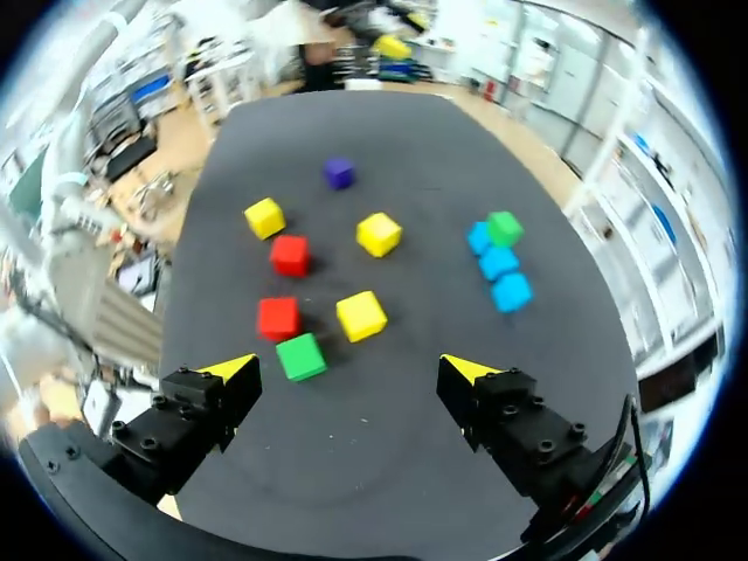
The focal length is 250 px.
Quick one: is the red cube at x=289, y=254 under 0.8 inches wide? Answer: nope
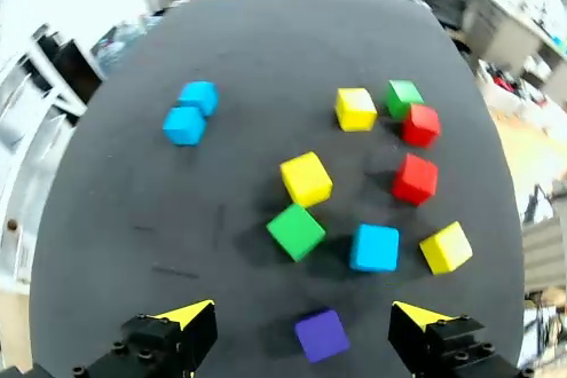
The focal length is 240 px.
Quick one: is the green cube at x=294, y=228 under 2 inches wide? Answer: yep
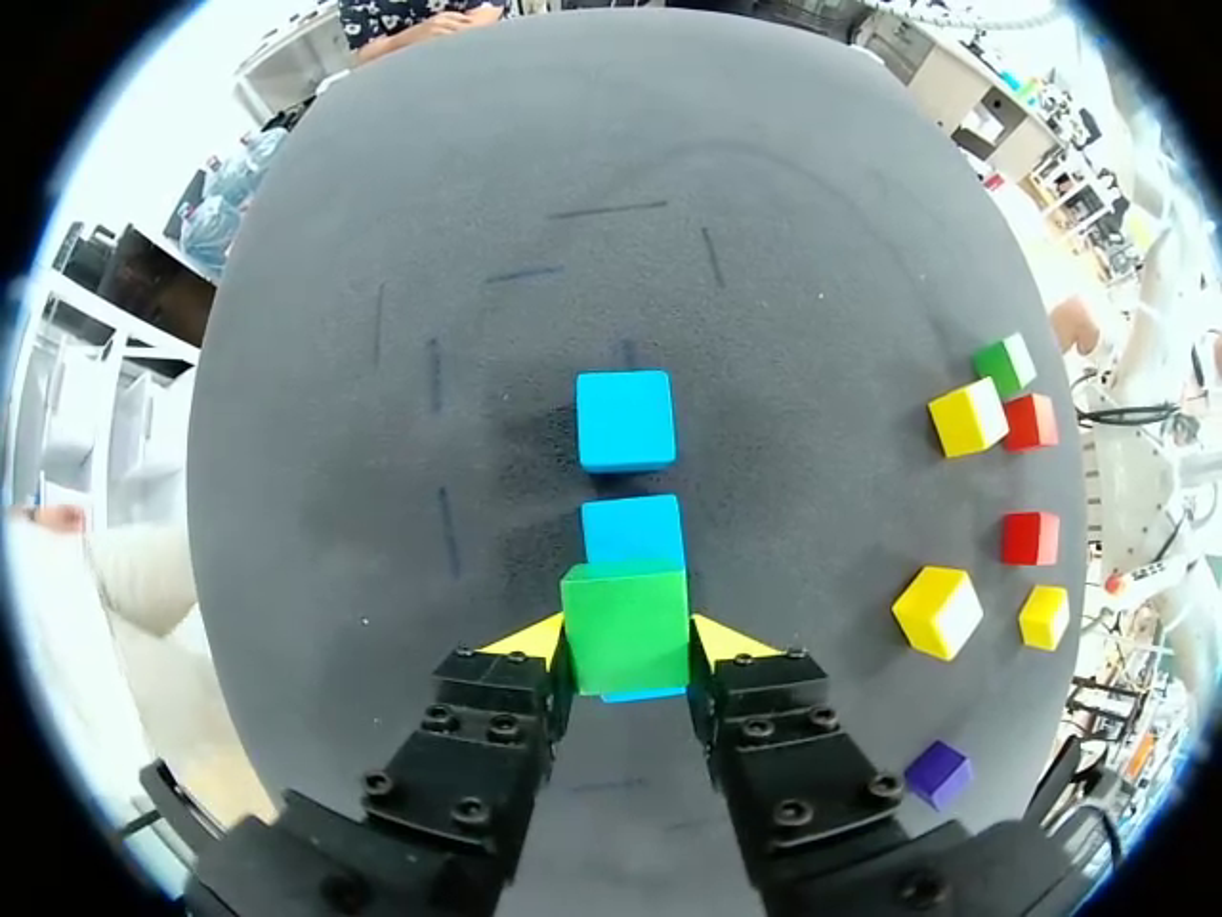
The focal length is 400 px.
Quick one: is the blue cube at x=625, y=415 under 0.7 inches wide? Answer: nope
